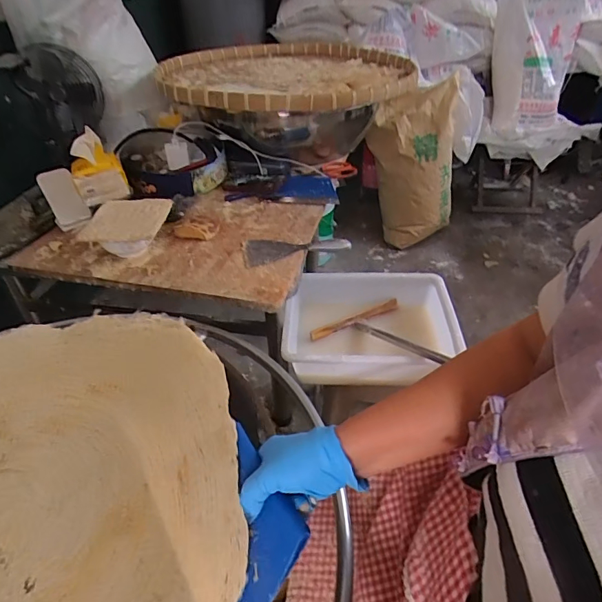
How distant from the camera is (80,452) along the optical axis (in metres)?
0.51

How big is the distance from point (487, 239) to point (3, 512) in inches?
73.21

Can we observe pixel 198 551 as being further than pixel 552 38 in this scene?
No

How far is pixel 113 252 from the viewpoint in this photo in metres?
0.86

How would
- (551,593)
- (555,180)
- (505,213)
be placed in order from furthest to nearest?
(555,180) > (505,213) > (551,593)

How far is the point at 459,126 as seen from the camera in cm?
166.9

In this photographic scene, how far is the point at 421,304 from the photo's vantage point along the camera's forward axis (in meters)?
1.01

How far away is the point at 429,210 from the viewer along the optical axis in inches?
69.17

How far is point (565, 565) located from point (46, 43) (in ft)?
4.80

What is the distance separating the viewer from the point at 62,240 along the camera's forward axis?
3.021 feet

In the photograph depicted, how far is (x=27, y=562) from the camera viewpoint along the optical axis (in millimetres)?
418

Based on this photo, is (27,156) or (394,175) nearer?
(27,156)

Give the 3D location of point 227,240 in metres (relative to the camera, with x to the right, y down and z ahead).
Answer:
(-0.156, -0.130, 0.911)

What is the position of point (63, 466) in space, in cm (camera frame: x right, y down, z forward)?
(-27.5, 19.2, 49.6)

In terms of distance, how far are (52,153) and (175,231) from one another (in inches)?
21.24

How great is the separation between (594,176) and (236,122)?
6.289 feet

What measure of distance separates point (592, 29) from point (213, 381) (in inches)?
81.75

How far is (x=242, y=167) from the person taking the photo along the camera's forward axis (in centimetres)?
116.2

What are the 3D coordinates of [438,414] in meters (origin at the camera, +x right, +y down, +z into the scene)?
(0.125, 0.104, 0.389)

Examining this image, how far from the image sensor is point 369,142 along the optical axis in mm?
1809

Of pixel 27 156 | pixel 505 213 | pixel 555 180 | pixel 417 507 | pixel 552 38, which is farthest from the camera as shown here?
pixel 555 180

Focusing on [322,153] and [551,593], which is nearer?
[551,593]

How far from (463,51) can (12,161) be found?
1596 mm
